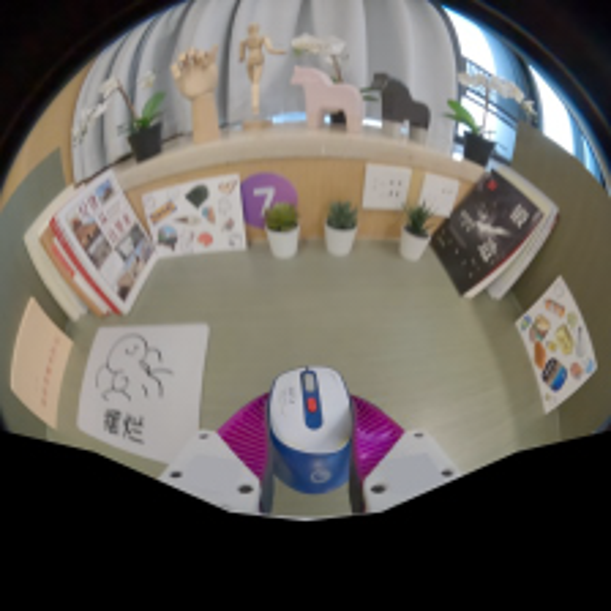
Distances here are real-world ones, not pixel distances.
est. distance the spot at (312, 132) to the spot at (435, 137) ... 558 mm
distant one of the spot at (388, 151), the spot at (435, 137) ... the spot at (435, 137)
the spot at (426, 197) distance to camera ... 394 mm
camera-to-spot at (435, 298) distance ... 373 mm
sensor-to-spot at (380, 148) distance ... 329 mm
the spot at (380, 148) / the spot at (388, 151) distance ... 16 mm
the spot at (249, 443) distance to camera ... 94 mm
